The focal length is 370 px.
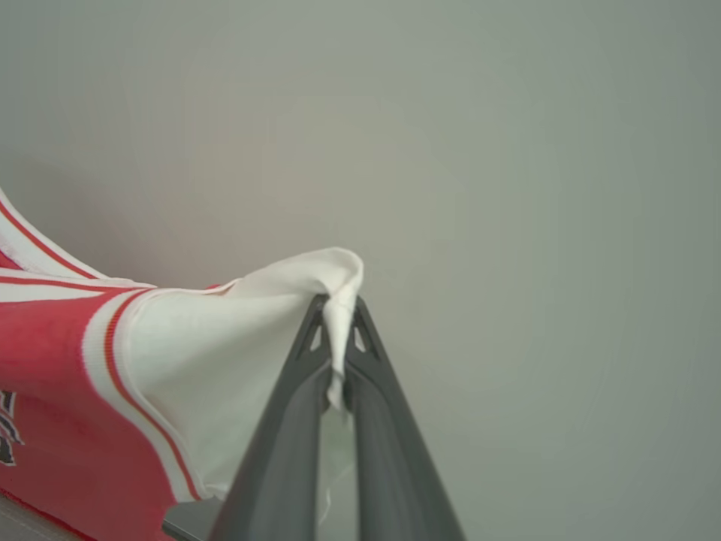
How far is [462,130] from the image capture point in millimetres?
246

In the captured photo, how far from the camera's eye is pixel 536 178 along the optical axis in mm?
250

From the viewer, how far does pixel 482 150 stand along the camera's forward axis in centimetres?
24.8

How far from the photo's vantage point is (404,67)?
0.241m

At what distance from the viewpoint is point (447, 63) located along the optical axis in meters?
0.238

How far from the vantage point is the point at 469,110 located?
242 mm

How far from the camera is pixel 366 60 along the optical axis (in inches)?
9.51
